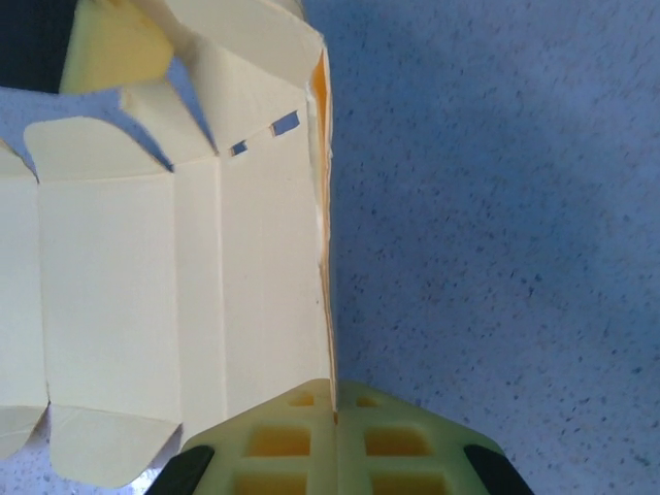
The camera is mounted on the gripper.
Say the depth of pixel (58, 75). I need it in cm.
12.9 cm.

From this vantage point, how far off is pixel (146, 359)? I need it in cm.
23.5 cm.

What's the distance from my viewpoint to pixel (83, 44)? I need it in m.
0.125 m.

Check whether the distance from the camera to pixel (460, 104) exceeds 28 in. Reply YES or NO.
NO.

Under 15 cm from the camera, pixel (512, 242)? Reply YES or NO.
NO.

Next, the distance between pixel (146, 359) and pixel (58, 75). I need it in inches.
6.3 in.

